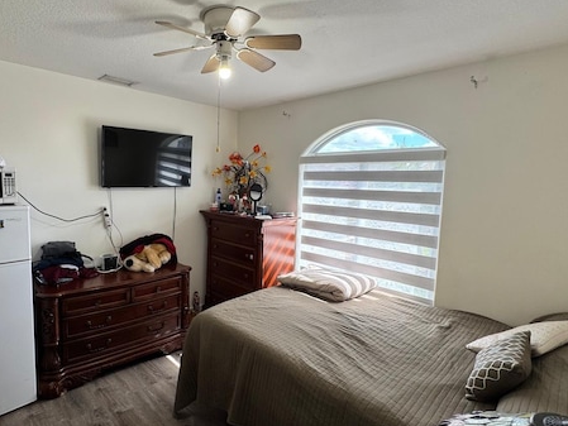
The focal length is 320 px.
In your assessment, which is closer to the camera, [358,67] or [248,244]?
[358,67]

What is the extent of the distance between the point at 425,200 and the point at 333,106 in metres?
1.21

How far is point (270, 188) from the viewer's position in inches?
147

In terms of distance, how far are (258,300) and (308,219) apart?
1.27m

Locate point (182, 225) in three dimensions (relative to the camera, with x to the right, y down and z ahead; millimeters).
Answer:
(-1176, 142, 3520)

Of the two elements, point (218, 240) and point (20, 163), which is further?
point (218, 240)

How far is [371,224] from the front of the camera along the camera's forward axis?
3006 millimetres

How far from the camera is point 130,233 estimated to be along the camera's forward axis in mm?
3078

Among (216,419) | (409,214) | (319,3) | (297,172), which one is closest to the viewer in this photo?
(319,3)

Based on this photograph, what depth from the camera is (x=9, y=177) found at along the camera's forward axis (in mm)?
1892

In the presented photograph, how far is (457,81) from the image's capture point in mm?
2534

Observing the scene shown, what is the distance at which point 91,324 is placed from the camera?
7.54 feet

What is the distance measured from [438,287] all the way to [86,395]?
2.76m

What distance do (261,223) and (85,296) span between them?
1.60 m

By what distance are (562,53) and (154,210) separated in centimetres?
332

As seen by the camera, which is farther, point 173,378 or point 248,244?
point 248,244

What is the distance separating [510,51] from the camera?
2.27 m

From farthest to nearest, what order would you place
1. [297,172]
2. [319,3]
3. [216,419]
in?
[297,172], [216,419], [319,3]

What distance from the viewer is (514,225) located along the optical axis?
2394 mm

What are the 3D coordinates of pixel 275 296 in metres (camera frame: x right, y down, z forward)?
(-0.10, 0.65, 2.54)

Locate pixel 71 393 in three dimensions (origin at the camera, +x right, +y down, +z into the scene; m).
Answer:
(-1.58, 1.34, 2.18)

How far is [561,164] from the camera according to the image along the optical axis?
2.23m

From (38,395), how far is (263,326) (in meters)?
1.72
